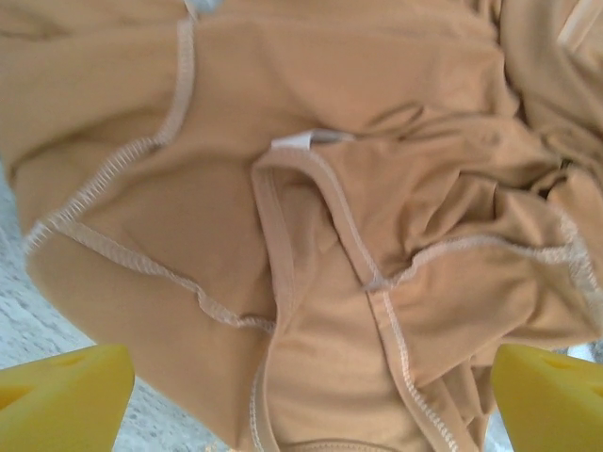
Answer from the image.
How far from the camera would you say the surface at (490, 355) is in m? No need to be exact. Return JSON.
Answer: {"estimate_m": 0.21}
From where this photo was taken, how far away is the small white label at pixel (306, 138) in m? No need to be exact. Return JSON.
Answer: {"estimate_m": 0.21}
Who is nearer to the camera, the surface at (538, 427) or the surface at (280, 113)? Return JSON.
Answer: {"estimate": "surface at (538, 427)"}
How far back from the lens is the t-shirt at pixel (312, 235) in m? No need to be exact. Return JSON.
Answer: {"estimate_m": 0.20}
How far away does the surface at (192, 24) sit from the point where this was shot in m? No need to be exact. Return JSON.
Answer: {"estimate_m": 0.21}
